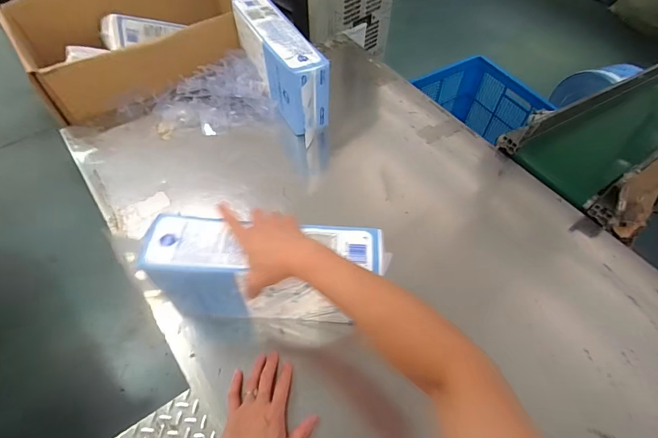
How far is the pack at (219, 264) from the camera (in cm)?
54.6
